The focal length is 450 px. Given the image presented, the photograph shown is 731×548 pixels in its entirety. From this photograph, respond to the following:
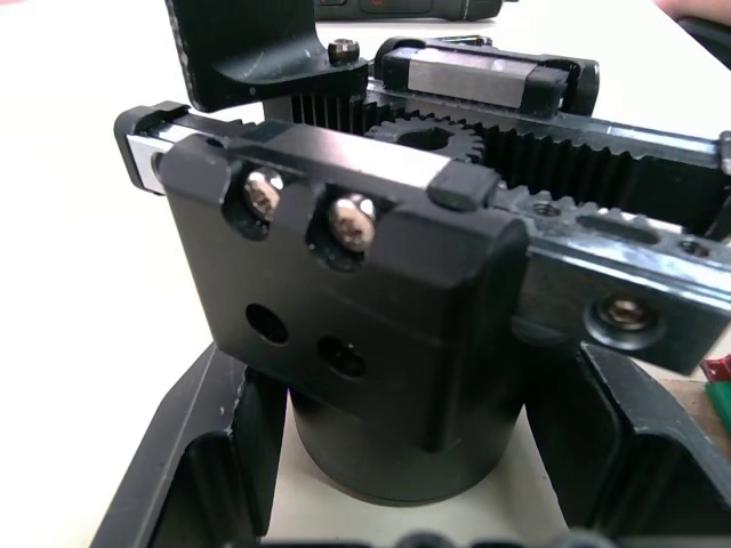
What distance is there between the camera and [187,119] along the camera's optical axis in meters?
0.06

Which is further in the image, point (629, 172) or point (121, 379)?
point (121, 379)

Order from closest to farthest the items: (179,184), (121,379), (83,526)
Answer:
(179,184) → (83,526) → (121,379)

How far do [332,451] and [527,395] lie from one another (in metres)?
0.03

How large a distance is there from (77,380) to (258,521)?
0.06m

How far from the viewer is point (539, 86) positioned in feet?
0.20

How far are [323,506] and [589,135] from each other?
0.08m

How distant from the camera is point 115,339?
0.11 meters

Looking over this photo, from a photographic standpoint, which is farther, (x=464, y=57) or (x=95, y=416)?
(x=95, y=416)

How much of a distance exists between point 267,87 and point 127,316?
0.269 ft

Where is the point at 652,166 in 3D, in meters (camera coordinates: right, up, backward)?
(0.037, 0.014, -0.057)

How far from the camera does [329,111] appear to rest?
0.227 ft

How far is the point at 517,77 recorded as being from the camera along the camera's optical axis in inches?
2.48

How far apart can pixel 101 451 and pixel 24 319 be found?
0.05 metres

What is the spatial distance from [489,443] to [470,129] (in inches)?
1.94

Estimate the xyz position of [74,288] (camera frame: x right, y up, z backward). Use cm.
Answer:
(-8.1, -0.4, -12.6)

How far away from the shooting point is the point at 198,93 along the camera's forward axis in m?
0.06

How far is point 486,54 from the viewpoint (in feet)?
0.22

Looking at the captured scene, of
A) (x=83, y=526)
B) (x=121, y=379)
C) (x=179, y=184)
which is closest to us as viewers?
(x=179, y=184)

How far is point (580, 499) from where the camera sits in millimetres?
66

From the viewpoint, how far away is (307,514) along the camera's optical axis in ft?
0.27

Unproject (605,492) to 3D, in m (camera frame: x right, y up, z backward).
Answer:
(0.034, -0.031, -0.062)

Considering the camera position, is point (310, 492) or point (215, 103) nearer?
point (215, 103)
